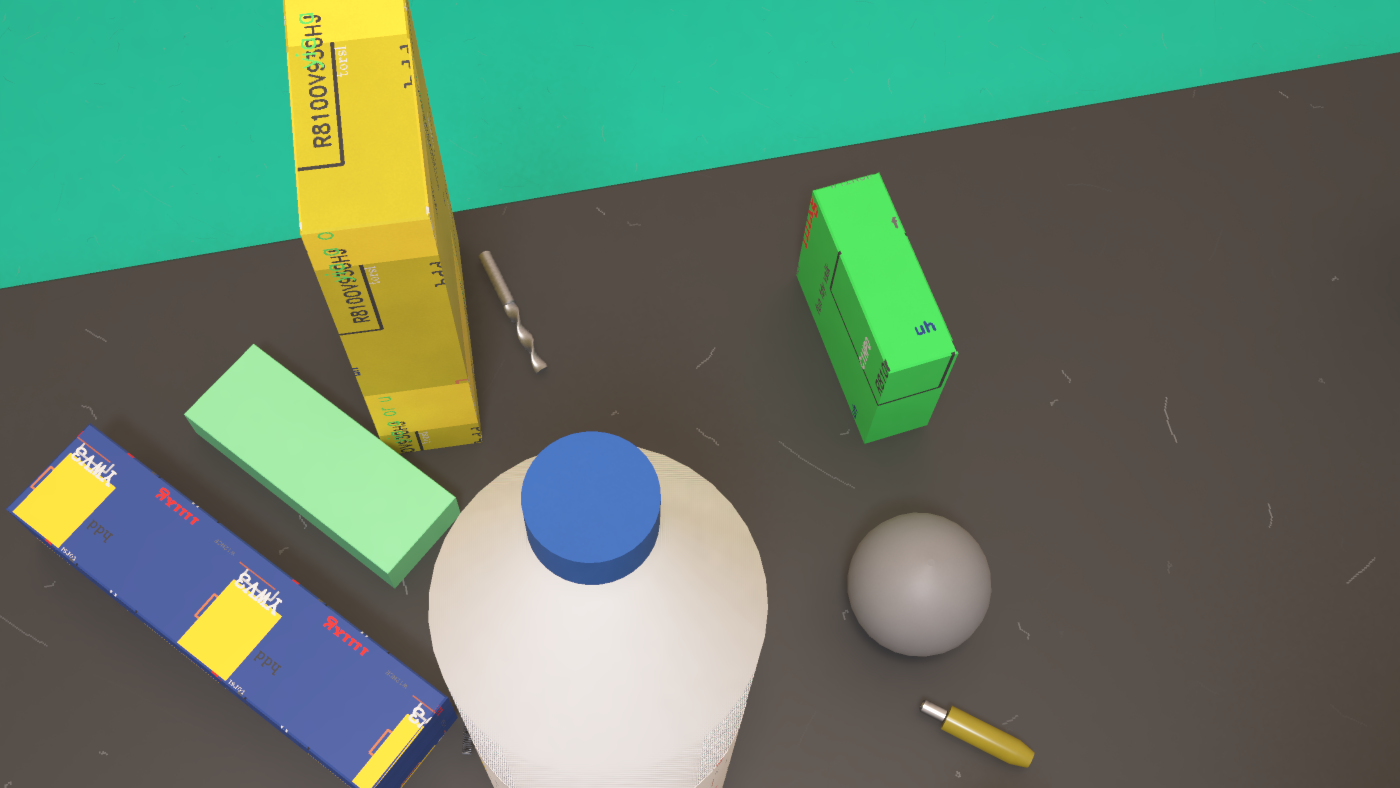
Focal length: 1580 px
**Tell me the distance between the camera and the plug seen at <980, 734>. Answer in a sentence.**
The plug seen at <980, 734> sits about 62.4 cm away.

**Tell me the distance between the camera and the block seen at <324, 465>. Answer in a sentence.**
The block seen at <324, 465> sits about 64.8 cm away.

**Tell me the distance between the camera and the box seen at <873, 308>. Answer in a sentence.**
The box seen at <873, 308> sits about 62.6 cm away.

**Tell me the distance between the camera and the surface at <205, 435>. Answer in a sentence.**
The surface at <205, 435> sits about 66.2 cm away.

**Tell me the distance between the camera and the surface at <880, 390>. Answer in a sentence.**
The surface at <880, 390> sits about 63.4 cm away.

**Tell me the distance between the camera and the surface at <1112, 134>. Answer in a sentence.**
The surface at <1112, 134> sits about 75.3 cm away.

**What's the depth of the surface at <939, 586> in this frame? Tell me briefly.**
Somewhere near 60.1 cm.

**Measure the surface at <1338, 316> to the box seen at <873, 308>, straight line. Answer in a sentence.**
It comes to 23.9 cm.

